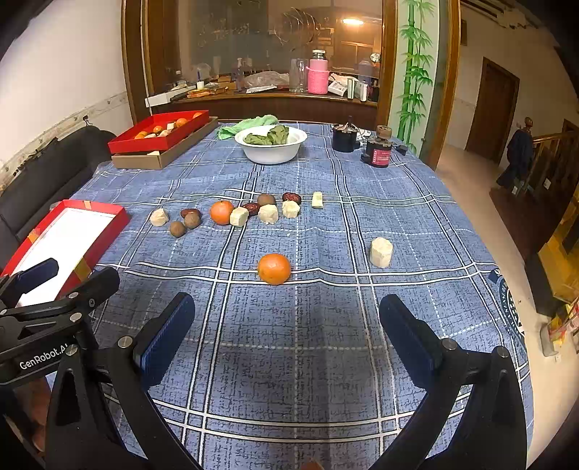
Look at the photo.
Depth of the spot at pixel (400, 308) from the viewer? [metres]
=> roughly 0.084 metres
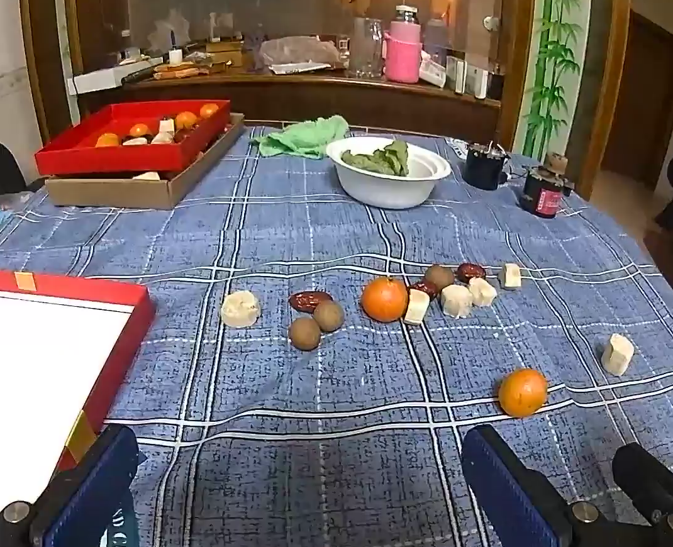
Depth of the spot at pixel (620, 364) from the viewer? [metres]
=> roughly 0.254 metres
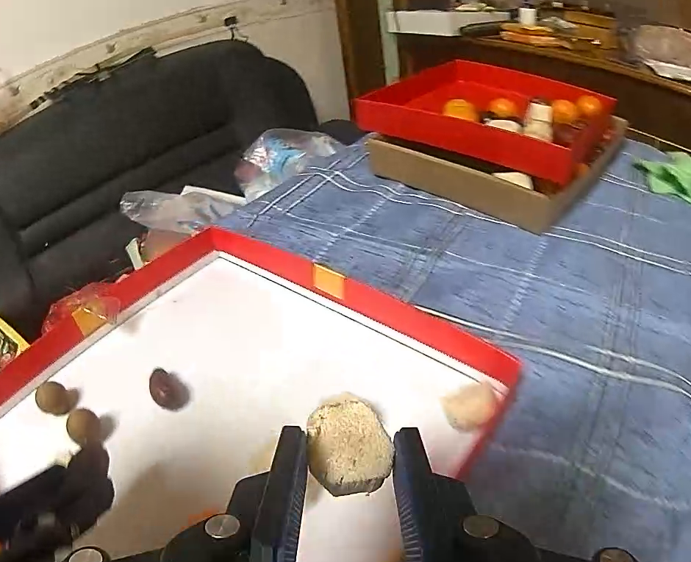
Depth of the spot at pixel (341, 542) from the viewer? [metres]
=> roughly 0.176 metres
